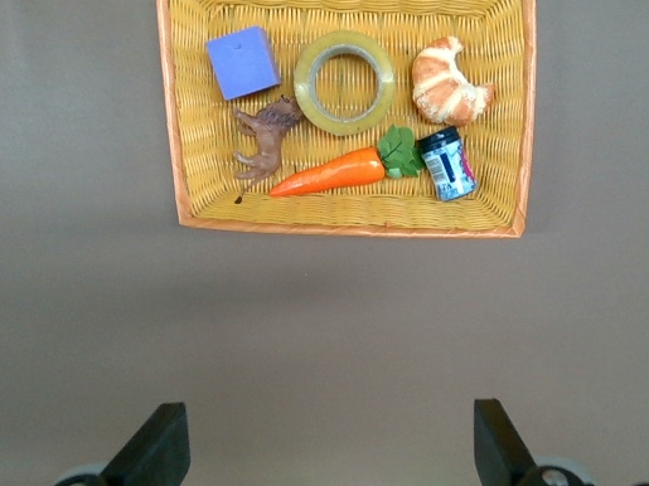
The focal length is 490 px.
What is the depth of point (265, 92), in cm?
57.1
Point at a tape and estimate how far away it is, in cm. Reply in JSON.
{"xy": [338, 43], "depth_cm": 54.1}
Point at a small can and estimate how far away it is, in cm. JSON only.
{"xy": [441, 150], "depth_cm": 55.0}
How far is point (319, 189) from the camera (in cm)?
58.7
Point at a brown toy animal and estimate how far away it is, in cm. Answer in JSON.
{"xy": [281, 115], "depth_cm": 56.4}
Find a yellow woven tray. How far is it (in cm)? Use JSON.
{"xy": [405, 3], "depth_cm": 53.8}
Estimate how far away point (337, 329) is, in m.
0.629
